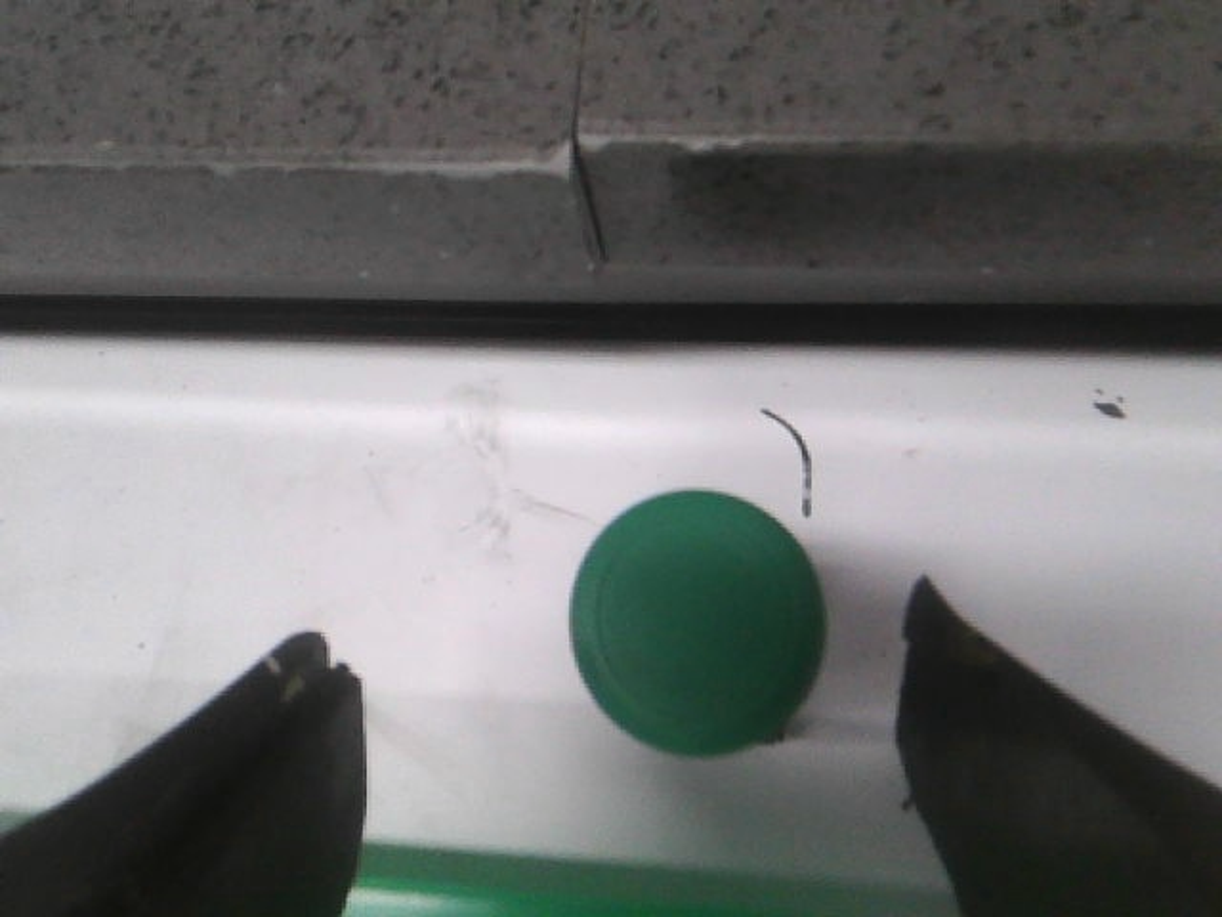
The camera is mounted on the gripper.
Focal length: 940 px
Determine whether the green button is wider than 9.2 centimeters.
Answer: No
